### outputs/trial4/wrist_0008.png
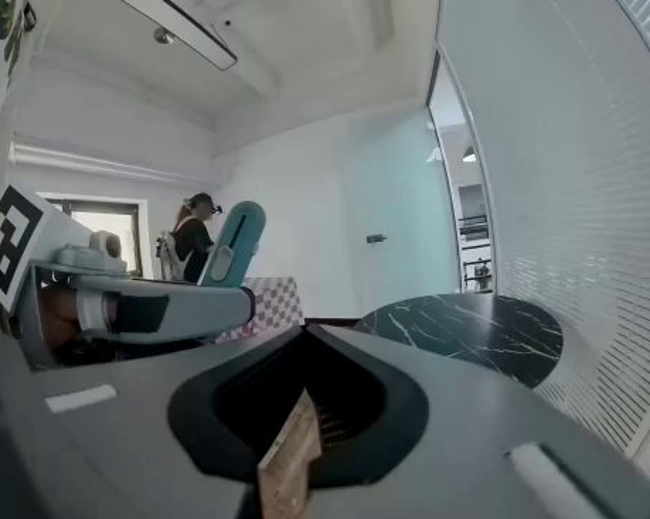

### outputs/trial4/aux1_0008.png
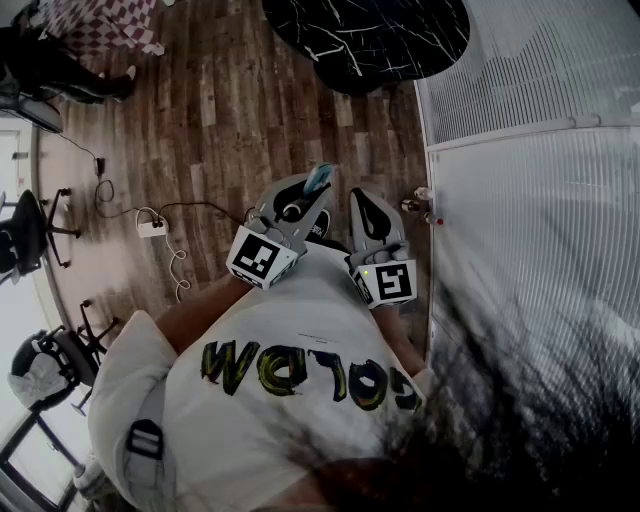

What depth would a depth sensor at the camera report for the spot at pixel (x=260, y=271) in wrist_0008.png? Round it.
It's 9 ft away.
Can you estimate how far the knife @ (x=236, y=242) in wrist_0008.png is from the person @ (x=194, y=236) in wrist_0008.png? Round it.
5 ft
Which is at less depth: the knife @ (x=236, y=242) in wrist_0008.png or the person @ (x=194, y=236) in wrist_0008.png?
Should be the knife.
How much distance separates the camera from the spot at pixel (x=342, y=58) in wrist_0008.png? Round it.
The camera is 7 ft from the spot at pixel (x=342, y=58) in wrist_0008.png.
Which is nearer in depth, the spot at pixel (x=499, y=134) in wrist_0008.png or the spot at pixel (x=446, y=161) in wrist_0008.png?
Closer: the spot at pixel (x=499, y=134) in wrist_0008.png
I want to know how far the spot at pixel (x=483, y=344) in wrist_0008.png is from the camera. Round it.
2 ft from the camera.
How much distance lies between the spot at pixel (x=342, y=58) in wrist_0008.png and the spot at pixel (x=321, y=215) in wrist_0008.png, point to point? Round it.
I'd say 7 ft.
